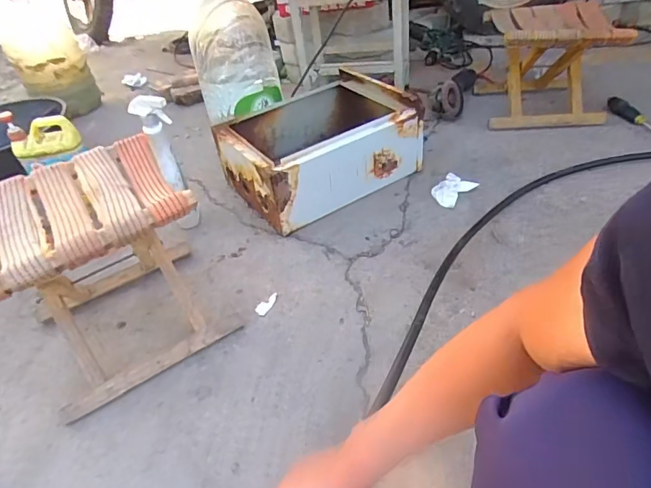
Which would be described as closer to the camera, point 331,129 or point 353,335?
point 353,335

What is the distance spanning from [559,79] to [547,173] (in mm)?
451

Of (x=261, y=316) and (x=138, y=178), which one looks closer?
(x=138, y=178)

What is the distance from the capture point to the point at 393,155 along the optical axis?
1.018 m

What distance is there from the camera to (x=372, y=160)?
3.294 feet

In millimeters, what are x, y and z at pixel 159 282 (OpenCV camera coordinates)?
(-326, 76, 901)

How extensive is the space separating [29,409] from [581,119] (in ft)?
4.383

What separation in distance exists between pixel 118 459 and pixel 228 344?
22.6 cm

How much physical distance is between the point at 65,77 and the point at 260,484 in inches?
55.48

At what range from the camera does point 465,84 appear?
136.8cm

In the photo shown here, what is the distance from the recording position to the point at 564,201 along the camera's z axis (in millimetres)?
948

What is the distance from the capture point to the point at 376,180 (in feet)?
3.378

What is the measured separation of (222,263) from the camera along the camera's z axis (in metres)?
0.933

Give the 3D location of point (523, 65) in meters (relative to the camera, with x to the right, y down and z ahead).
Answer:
(0.514, -0.463, 1.161)

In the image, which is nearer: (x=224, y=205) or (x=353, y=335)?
(x=353, y=335)

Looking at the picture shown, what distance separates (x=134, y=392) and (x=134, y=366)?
4.0 centimetres

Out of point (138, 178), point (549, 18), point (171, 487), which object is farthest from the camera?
point (549, 18)

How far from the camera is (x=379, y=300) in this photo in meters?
0.813

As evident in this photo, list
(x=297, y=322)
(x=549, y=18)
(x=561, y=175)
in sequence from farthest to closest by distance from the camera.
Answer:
1. (x=549, y=18)
2. (x=561, y=175)
3. (x=297, y=322)

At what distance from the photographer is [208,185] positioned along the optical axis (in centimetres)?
115.7

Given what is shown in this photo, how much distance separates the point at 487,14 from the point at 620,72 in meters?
0.539

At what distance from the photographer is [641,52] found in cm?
148.7

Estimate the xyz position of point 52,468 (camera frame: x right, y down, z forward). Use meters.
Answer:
(-0.385, 0.317, 0.649)
